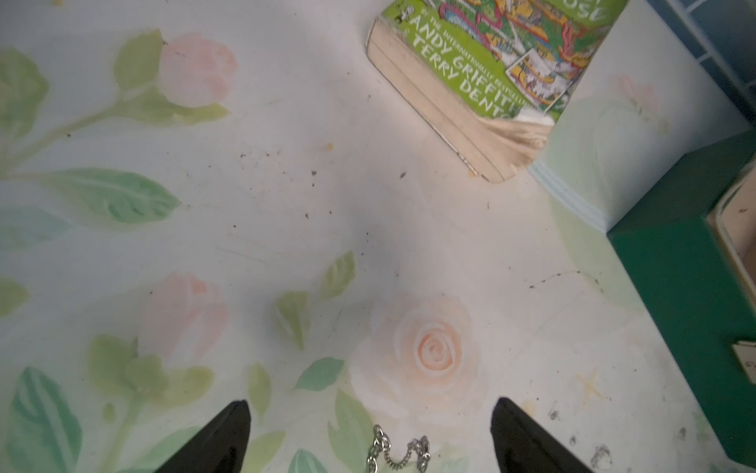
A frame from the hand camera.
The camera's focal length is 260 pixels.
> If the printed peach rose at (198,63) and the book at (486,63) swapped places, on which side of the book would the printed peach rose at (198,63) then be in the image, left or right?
Right
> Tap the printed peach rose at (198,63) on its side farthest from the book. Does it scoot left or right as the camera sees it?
Right
